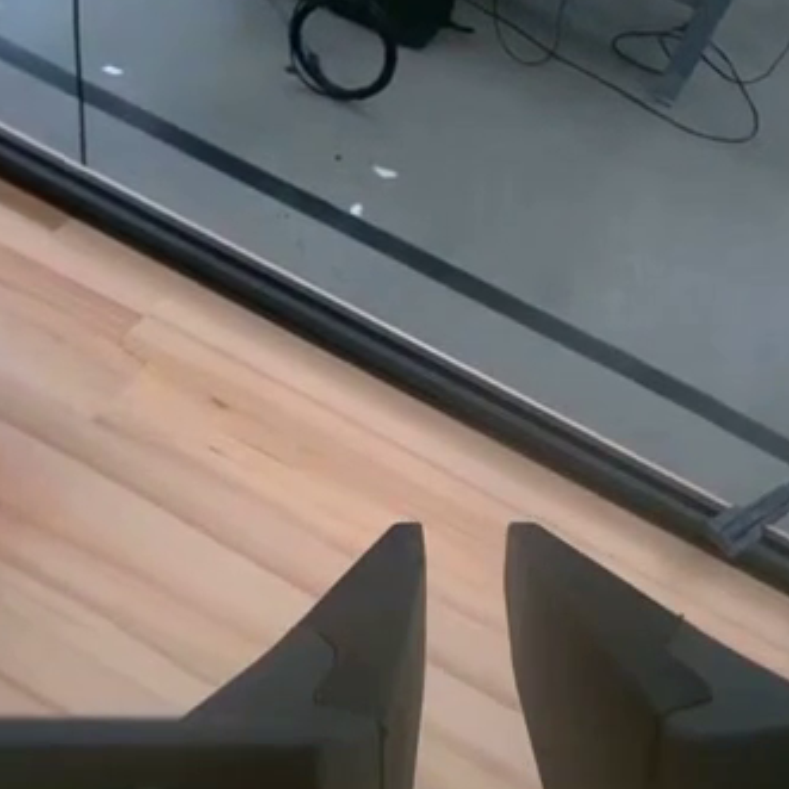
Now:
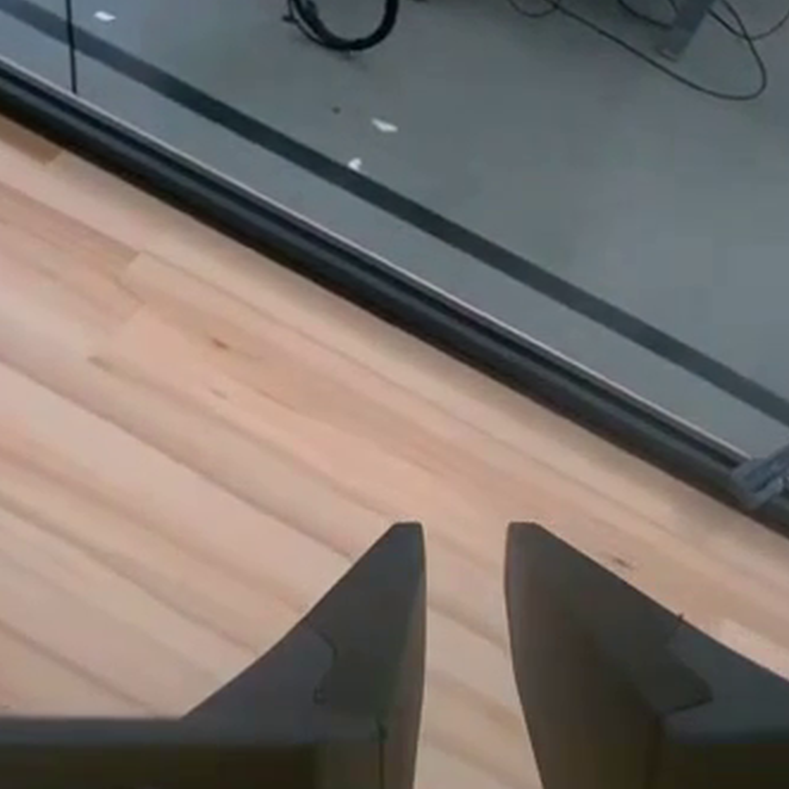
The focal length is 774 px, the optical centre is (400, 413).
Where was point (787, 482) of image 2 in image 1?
[766, 530]
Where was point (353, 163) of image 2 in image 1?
[355, 209]
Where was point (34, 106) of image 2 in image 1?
[44, 177]
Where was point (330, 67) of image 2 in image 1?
[332, 116]
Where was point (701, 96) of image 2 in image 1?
[696, 140]
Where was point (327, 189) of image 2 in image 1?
[330, 235]
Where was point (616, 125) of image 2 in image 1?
[612, 169]
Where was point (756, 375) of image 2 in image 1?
[755, 413]
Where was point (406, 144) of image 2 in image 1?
[407, 190]
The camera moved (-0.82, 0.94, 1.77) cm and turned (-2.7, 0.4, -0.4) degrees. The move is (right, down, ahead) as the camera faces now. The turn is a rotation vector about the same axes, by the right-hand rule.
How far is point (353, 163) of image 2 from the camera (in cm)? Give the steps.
In image 1: (355, 209)
Lens distortion: small
With the camera's turn undone = (355, 209) rotated by (2.7, -0.4, 0.4) degrees = (350, 169)
Parallax in y = 169 - 163 = 6 px, too small to triangulate
Depth ≈ 178.5 cm
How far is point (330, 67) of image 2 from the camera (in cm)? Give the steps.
In image 1: (332, 116)
Lens distortion: small
With the camera's turn undone = (332, 116) rotated by (2.7, -0.4, 0.4) degrees = (327, 73)
Parallax in y = 73 - 67 = 6 px, too small to triangulate
Depth ≈ 195.2 cm
